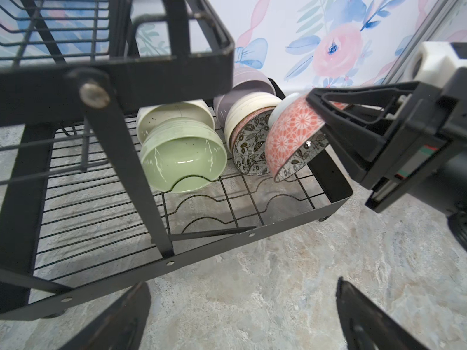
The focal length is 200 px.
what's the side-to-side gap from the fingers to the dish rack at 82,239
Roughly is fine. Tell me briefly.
Something like 22 centimetres left.
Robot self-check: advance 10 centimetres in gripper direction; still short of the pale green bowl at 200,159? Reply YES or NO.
YES.
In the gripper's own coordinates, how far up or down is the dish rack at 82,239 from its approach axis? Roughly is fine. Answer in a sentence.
Move 10 centimetres down.
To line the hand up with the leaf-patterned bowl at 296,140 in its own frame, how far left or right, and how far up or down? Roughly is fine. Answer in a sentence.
You'd move 5 centimetres right and 4 centimetres up.
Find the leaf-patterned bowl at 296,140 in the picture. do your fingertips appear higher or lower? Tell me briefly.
In the picture, the fingertips appear lower than the leaf-patterned bowl at 296,140.
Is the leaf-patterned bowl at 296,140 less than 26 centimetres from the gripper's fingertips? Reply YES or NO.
YES.
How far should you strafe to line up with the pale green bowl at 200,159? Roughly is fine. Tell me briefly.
7 centimetres left or so.
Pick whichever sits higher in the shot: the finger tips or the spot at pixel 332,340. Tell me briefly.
The finger tips are higher in the shot.
